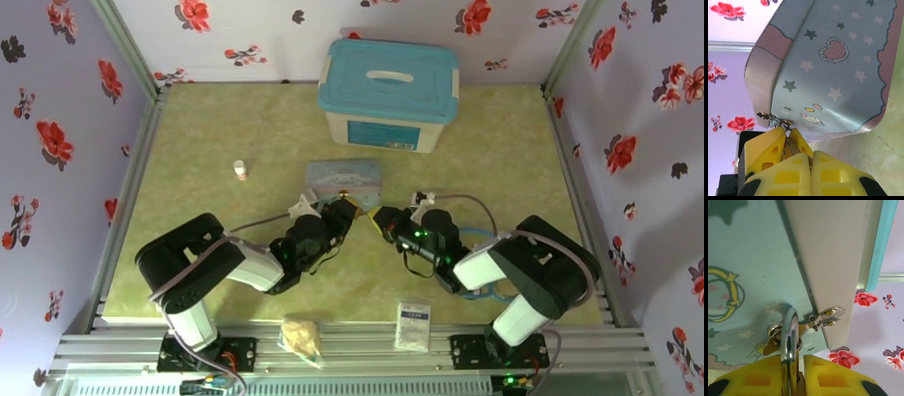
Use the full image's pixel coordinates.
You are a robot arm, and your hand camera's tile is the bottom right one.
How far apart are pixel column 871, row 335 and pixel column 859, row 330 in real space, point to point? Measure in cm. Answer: 4.8
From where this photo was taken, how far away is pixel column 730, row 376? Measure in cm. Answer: 6.4
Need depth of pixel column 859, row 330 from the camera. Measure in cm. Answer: 71.1
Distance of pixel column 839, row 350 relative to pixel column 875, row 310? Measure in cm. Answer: 23.0
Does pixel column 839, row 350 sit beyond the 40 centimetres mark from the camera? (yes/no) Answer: Yes.
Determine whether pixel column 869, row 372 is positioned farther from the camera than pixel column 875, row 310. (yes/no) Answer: No.
